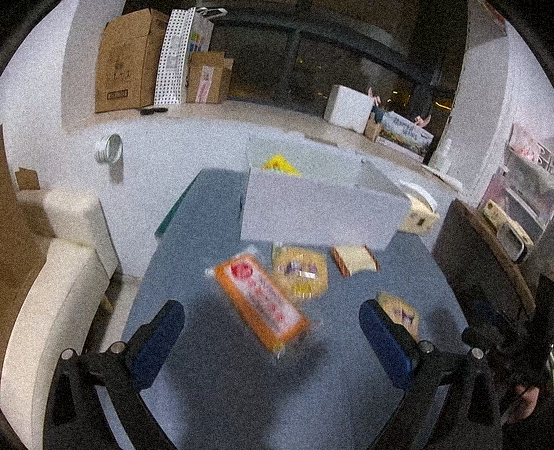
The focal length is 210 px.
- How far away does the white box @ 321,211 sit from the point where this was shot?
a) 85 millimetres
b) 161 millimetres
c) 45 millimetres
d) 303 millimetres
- d
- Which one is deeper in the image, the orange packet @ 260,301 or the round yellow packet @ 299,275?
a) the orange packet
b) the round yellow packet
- b
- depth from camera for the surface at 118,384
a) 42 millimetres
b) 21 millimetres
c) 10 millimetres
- a
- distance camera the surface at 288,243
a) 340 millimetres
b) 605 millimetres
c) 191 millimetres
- a
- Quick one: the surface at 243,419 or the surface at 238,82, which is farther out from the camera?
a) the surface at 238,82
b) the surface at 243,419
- a
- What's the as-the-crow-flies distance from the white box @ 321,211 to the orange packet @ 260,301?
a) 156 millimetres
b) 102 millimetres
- a
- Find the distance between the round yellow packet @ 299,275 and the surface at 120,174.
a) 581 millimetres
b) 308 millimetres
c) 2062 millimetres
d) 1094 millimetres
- a
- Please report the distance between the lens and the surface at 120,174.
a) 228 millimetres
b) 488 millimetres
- b
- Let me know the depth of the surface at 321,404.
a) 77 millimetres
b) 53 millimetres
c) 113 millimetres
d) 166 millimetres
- d
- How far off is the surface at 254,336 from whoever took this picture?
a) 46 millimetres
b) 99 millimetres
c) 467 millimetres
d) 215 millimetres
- d
